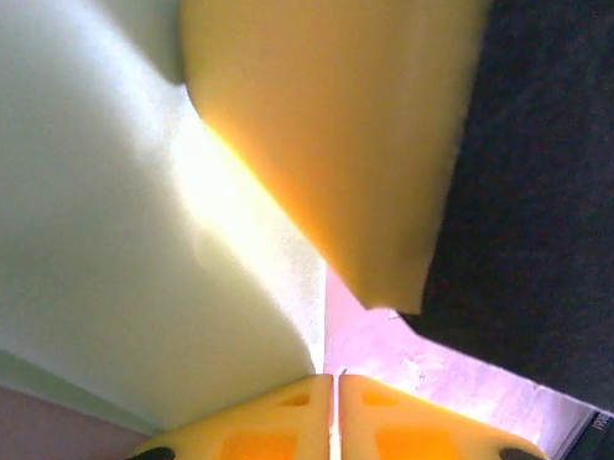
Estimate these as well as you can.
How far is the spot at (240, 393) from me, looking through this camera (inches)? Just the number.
3.2
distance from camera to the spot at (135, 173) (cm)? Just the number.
6.0
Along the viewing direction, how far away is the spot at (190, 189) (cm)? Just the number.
6.6
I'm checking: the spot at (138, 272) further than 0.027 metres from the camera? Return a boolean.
true
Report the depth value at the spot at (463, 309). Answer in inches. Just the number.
1.7
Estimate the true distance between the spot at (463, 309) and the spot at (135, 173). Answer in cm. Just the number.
4.1
